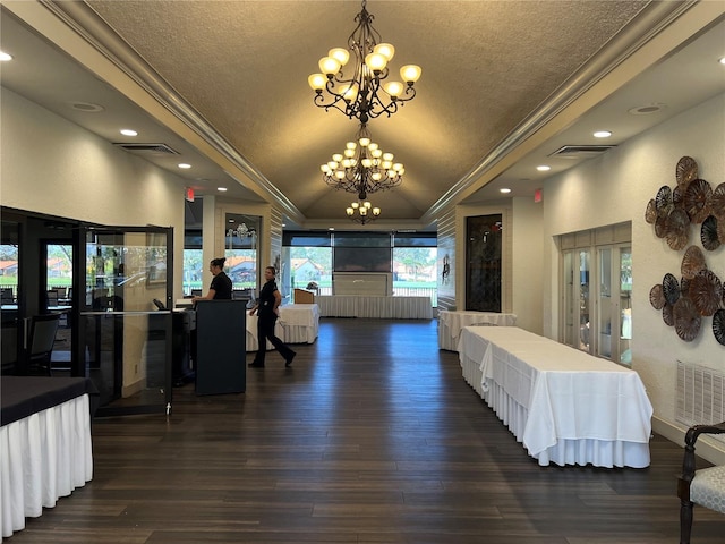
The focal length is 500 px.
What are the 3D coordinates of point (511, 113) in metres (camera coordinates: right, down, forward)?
(1.93, -2.05, 6.46)

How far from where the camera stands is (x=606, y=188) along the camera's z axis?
237 inches

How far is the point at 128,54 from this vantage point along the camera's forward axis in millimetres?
4164

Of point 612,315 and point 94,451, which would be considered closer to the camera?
point 94,451

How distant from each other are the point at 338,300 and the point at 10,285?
11697mm

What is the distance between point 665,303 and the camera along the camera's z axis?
4730 mm

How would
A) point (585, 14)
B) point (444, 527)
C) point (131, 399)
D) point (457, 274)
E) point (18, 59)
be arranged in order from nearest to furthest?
point (444, 527) → point (18, 59) → point (585, 14) → point (131, 399) → point (457, 274)

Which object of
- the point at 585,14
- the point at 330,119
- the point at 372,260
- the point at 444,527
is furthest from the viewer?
the point at 372,260

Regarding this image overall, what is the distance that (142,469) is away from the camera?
3697mm

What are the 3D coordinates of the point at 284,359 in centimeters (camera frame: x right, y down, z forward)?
(-132, 150, 851)

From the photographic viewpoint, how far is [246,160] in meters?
8.50

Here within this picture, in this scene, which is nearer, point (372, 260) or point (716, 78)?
point (716, 78)

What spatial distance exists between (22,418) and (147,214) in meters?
4.58

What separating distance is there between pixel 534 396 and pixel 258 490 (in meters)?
2.08

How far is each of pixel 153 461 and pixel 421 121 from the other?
668 centimetres

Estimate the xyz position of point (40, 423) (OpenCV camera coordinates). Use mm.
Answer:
(-1894, 889, 2934)

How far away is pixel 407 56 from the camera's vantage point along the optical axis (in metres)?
6.35

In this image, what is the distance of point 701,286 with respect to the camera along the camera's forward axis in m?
4.18

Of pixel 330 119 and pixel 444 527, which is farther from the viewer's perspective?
pixel 330 119

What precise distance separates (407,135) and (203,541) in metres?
8.17

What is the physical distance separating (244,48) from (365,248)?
1274 centimetres

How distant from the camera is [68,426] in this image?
3.18 metres

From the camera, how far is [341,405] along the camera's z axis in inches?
219
